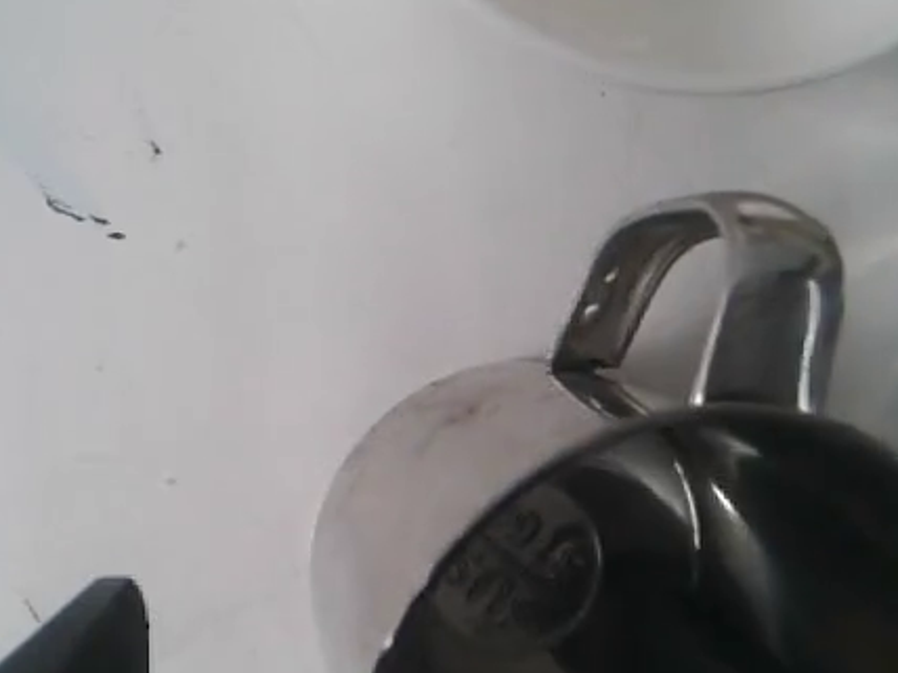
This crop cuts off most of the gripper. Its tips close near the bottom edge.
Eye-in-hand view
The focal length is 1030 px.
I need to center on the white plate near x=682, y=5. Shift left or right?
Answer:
Right for the white plate near x=682, y=5.
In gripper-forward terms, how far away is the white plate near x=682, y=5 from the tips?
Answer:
105 mm from the fingertips.
